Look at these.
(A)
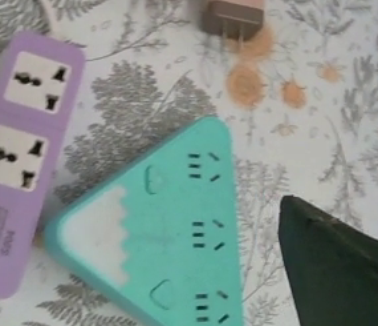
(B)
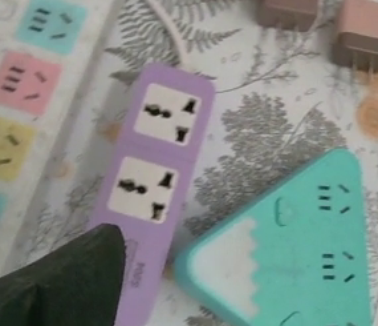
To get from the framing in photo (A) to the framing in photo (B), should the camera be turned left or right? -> left
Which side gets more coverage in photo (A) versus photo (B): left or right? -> right
